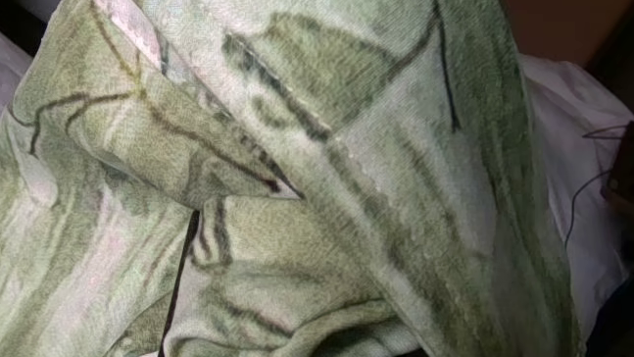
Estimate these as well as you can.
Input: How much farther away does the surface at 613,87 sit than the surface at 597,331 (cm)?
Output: by 95 centimetres
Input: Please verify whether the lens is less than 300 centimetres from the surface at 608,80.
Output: Yep.
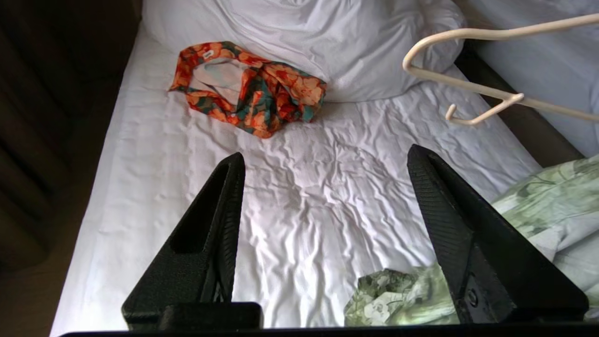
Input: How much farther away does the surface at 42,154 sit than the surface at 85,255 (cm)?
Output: by 60 centimetres
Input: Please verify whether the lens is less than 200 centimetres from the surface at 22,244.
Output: Yep.
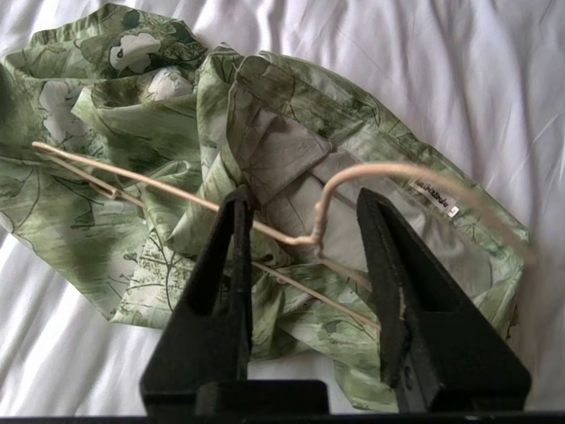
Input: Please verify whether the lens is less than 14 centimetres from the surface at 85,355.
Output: Nope.
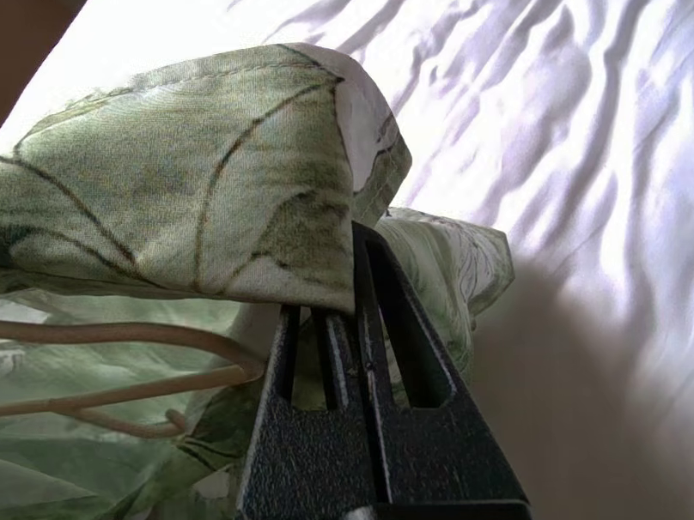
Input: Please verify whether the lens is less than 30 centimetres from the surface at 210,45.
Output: Nope.
